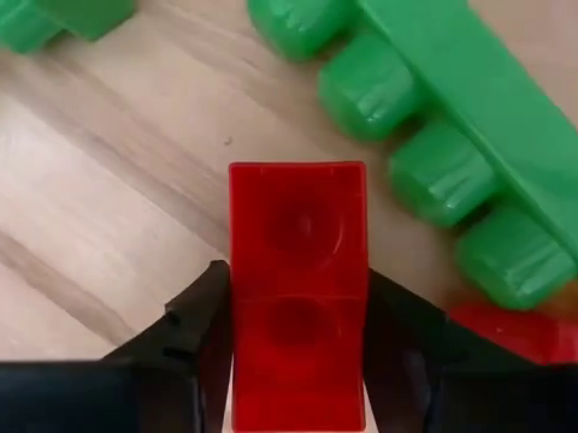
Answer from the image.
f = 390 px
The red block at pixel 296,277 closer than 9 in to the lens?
Yes
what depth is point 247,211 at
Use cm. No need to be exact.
Around 9 cm
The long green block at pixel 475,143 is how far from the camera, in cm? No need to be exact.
Around 10 cm
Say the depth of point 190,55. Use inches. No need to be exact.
Around 5 in
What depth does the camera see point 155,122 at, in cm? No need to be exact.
Around 12 cm
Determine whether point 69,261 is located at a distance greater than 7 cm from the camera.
Yes
